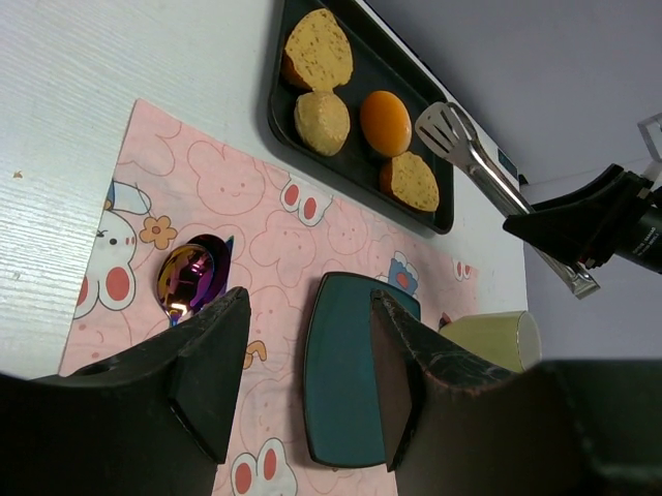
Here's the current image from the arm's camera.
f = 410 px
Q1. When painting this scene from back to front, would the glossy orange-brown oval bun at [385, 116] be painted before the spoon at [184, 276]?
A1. Yes

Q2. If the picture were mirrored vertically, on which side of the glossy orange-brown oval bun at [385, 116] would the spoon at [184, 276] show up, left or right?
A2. Left

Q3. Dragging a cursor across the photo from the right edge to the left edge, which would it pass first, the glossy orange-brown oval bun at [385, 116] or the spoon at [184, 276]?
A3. The glossy orange-brown oval bun

